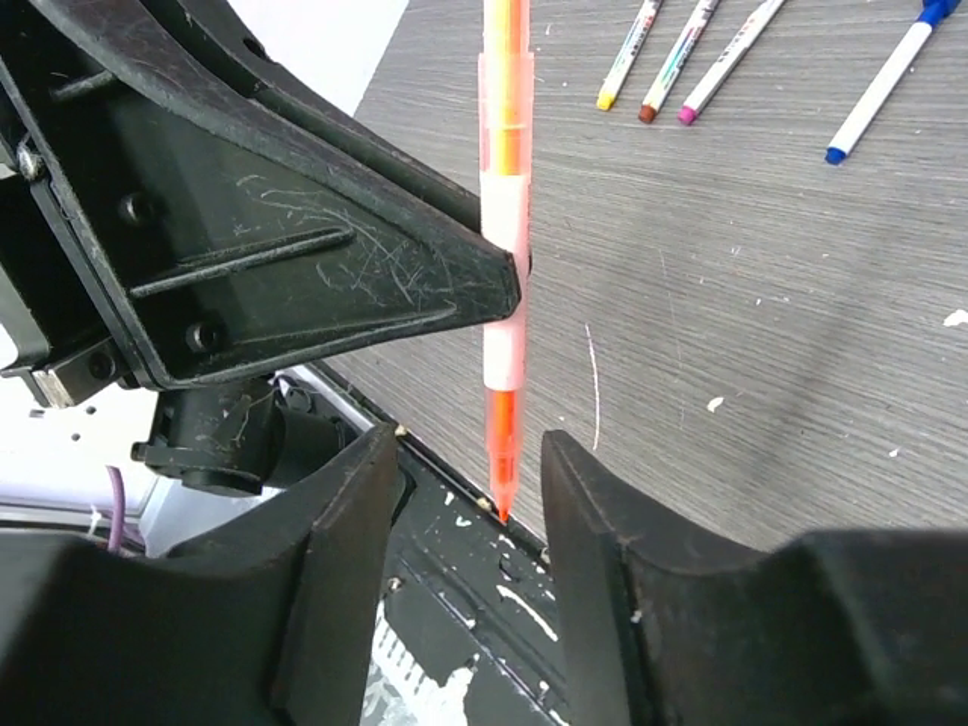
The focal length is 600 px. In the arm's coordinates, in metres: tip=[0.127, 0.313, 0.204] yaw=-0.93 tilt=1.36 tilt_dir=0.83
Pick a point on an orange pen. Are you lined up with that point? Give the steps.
Orange pen: at (505, 64)
Spot straight below the gripper: (734, 528)
Gap right in the image ≈ 0.052 m, after correcting for the viewing angle (in raw pixels, the point is left of the landing spot)
Gap up in the image ≈ 0.048 m
Image right, in the arm's axes = (cos(yaw), sin(yaw)) = (cos(-0.93), sin(-0.93)) = (0.598, -0.802)
Image up, in the arm's axes = (-sin(yaw), cos(yaw)) = (0.802, 0.598)
Move = gap right × image right + gap up × image up = 0.052 × (0.598, -0.802) + 0.048 × (0.802, 0.598) = (0.070, -0.013) m
Target = tip + move = (0.127, 0.313) + (0.070, -0.013) = (0.197, 0.300) m
Length of the move = √(0.070² + (-0.013)²) = 0.071 m
Lined up (within 0.02 m)? 0.071 ≥ 0.02, so no
